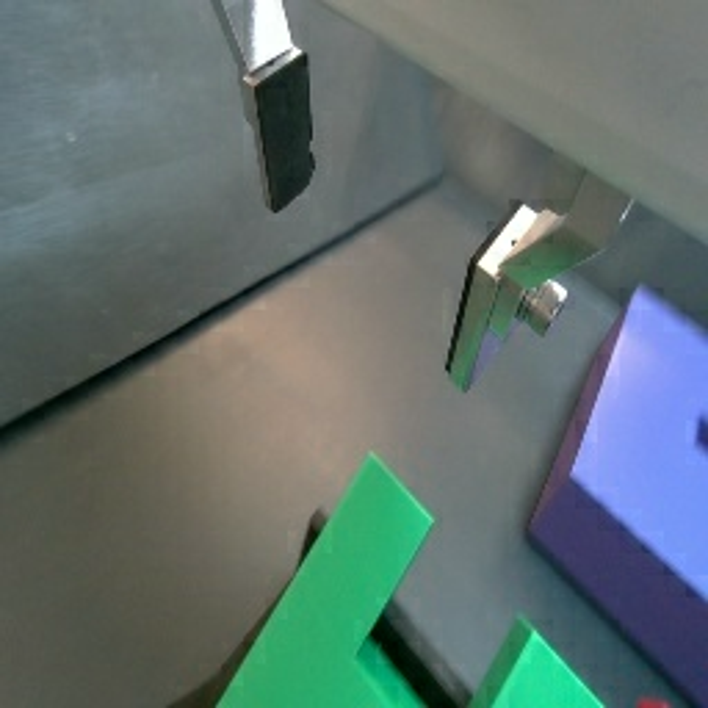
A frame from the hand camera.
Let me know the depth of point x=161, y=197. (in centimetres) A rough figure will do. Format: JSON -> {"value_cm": 29}
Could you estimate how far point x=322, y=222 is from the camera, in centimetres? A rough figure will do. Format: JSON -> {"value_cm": 40}
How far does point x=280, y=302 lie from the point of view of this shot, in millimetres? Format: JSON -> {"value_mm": 345}
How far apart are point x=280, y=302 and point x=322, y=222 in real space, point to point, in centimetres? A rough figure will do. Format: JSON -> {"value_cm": 9}
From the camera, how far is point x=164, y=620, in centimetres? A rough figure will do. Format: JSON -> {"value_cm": 20}
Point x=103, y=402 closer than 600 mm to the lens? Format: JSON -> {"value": true}
